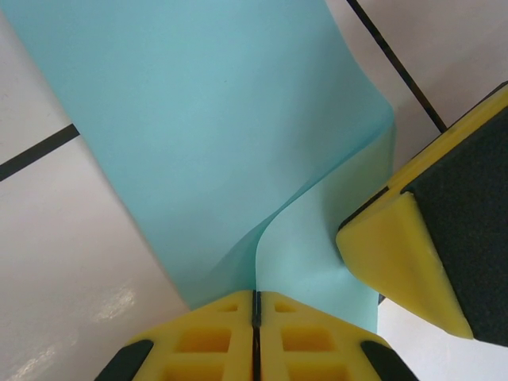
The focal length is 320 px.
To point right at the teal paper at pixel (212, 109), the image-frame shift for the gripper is up.
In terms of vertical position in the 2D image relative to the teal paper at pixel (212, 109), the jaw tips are further down.
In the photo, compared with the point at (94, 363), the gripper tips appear higher.
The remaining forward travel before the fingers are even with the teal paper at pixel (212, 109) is 0.034 meters.
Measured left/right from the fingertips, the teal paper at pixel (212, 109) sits 0.015 meters to the left.
